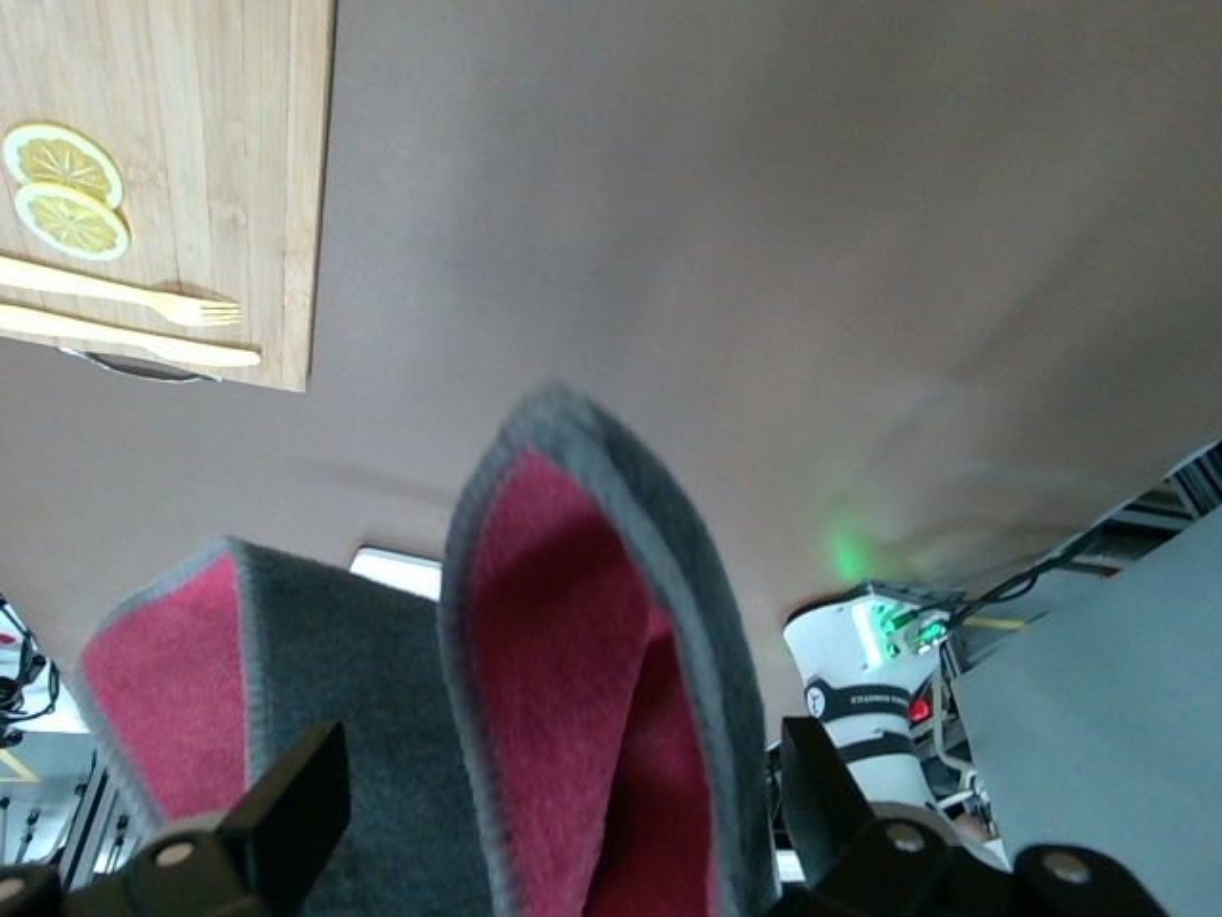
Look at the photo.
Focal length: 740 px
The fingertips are thirty-eight centimetres off the work surface.
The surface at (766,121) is zero centimetres above the work surface.
